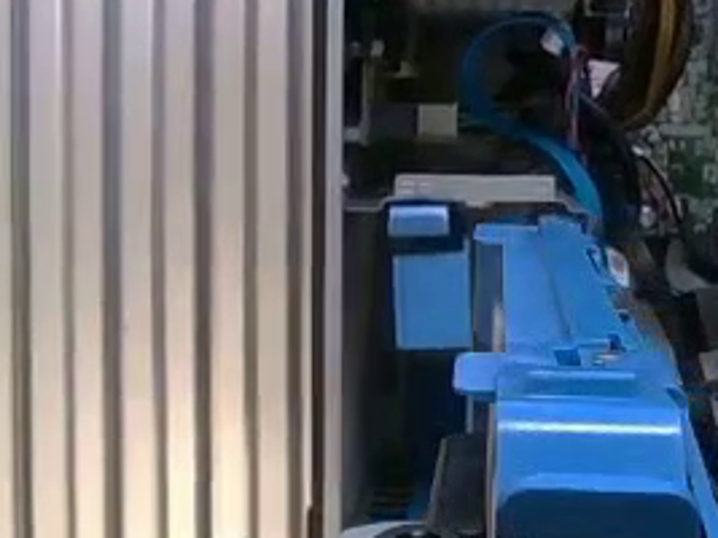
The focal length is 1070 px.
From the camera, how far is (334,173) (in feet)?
0.918

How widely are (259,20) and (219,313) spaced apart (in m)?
0.126

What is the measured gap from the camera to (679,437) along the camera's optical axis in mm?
108

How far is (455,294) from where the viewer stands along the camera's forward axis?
0.295 metres

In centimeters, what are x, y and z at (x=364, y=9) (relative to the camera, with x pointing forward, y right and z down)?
(30.2, 0.2, -7.5)

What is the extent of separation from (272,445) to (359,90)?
216 mm

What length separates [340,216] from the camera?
11.15 inches

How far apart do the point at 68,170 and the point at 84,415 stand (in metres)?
0.106

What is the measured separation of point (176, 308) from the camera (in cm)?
47.0

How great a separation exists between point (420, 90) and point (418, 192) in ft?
0.246

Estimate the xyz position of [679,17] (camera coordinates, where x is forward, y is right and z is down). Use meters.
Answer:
(0.330, 0.104, -0.081)

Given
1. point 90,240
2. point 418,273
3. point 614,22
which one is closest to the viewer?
point 418,273

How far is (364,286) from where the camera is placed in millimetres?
321

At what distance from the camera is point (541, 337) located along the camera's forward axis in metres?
0.153

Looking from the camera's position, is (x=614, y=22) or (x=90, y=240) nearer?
(x=614, y=22)

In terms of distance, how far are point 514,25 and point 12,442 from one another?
29.0cm

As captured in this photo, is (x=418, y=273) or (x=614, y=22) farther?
(x=614, y=22)

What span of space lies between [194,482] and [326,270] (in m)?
0.226

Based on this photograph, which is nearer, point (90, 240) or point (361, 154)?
point (361, 154)

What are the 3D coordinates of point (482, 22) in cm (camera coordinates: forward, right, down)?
(35.0, 4.2, -8.3)

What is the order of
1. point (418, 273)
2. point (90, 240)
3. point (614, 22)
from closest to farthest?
point (418, 273), point (614, 22), point (90, 240)

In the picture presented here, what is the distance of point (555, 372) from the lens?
0.420 feet

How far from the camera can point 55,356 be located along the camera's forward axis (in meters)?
0.478
